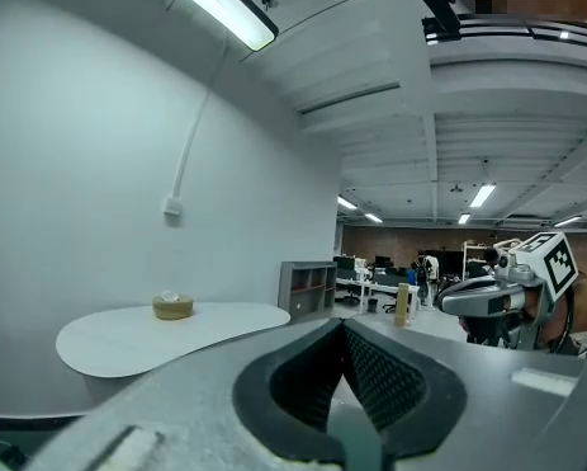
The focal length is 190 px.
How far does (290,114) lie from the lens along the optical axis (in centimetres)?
179.4

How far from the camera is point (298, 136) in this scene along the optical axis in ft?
6.323

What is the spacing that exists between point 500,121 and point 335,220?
237.1 cm

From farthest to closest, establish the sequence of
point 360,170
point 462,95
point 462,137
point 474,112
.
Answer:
point 360,170
point 462,137
point 474,112
point 462,95

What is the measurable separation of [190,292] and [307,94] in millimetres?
1931

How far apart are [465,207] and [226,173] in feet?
17.412

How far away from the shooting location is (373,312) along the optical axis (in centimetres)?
433.8

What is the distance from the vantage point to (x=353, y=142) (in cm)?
236.3

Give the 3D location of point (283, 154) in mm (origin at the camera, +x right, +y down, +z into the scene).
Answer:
(-117, -783, 1783)

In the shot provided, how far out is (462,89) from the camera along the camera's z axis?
0.772 metres

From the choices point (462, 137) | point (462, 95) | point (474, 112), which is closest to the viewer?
point (462, 95)

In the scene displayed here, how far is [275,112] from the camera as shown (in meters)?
1.642

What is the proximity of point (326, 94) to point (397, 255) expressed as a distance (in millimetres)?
4717

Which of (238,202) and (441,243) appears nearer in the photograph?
(238,202)

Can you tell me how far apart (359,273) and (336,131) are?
349.4 cm

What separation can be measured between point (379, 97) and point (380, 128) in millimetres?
629

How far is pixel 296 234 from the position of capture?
6.634 ft

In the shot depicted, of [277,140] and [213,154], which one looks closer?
[213,154]

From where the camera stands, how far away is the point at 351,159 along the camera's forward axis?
9.310 feet

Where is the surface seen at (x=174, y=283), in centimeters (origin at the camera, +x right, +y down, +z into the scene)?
(-75.9, 30.2, 114.9)

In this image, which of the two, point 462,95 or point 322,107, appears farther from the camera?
point 322,107

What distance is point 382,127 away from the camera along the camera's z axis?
6.138 feet

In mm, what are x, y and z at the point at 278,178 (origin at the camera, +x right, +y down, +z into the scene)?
(-153, -533, 1770)
